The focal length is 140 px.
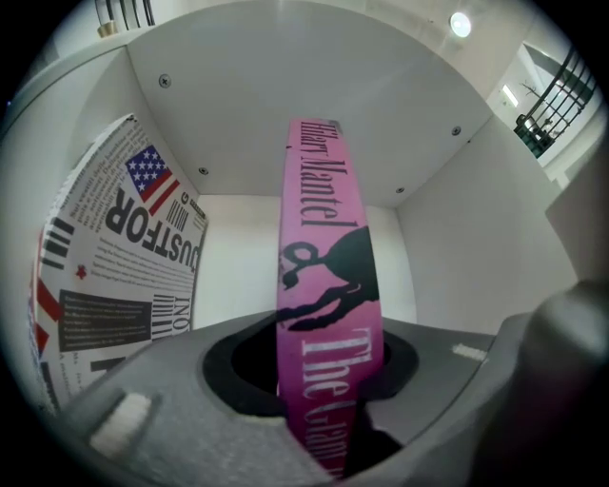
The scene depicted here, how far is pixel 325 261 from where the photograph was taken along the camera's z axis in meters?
0.064

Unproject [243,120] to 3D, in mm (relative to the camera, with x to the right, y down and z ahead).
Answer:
(-65, -125, 115)

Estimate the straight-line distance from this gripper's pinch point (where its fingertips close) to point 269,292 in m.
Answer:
0.096

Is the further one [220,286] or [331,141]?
[220,286]

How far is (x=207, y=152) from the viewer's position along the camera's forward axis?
0.144m

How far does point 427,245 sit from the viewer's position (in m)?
0.192

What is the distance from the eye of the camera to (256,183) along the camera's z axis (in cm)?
20.5

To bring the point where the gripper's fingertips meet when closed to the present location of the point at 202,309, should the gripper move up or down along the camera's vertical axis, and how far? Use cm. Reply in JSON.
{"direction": "down", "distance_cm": 4.2}

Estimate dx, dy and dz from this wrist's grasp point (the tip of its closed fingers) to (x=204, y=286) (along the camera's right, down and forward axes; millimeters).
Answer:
(-151, 11, 62)

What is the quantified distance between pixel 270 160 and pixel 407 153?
180 millimetres

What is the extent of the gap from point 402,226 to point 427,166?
119 mm

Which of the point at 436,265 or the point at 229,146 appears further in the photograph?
the point at 436,265

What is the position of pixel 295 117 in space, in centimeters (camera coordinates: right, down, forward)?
(-1.1, -12.4, 11.8)

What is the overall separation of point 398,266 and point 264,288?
8.80 inches

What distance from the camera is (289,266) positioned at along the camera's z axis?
0.202 ft

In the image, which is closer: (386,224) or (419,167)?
(419,167)

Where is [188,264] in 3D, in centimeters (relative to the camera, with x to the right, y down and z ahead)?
(-15.1, 3.1, 15.4)

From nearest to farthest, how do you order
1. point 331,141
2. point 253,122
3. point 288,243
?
point 288,243 < point 331,141 < point 253,122

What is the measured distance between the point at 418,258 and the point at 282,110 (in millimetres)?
285

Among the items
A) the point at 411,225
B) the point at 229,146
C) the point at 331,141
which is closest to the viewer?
the point at 331,141

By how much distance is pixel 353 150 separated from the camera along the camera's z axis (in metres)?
0.154

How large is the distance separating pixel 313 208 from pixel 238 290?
168 mm

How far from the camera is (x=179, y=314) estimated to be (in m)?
0.125

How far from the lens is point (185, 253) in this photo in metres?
0.146

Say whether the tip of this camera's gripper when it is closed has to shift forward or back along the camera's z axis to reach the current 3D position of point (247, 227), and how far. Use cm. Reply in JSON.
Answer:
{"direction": "forward", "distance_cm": 10.1}

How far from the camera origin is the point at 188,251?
0.154 meters

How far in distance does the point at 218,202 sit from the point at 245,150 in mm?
109
